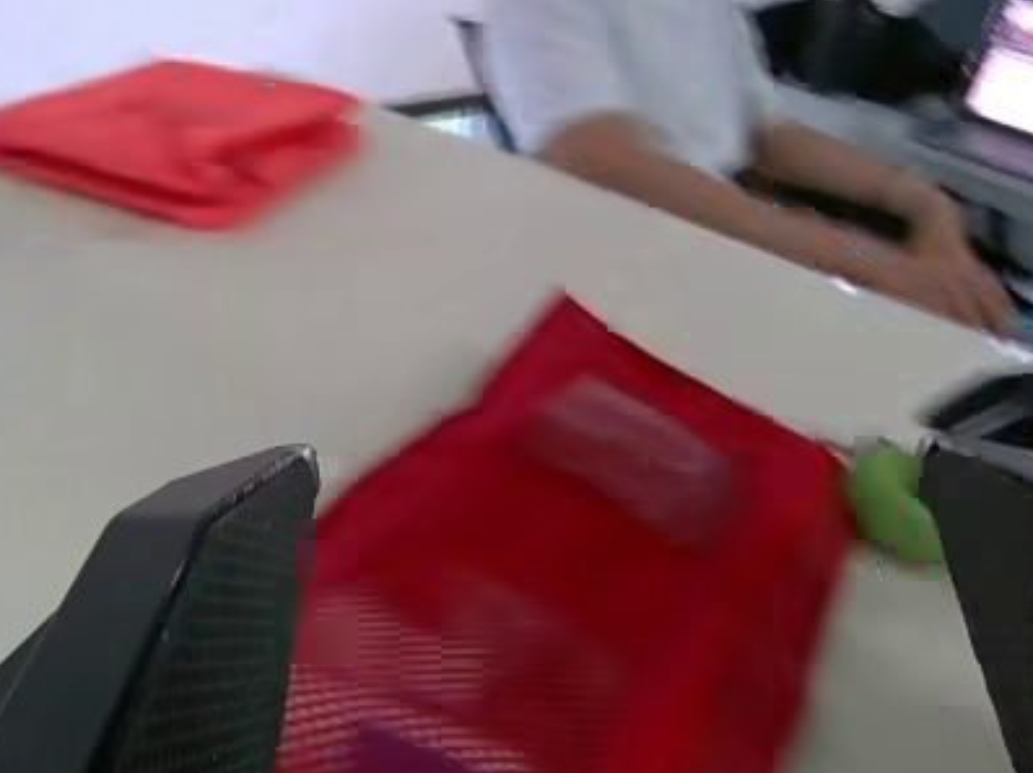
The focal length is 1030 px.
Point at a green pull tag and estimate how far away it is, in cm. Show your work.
Pixel: (888, 504)
Endpoints: (871, 439), (907, 566)
Size in the image = √((907 − 871)² + (566 − 439)²) = 132 px
Real size ≈ 5.5 cm
Distance from the camera = focal length × real size / size in the image = 1030 × 5.5 / 132 = 42.9 cm
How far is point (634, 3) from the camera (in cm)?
104.3
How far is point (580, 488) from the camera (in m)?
0.398
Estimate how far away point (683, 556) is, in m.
0.371
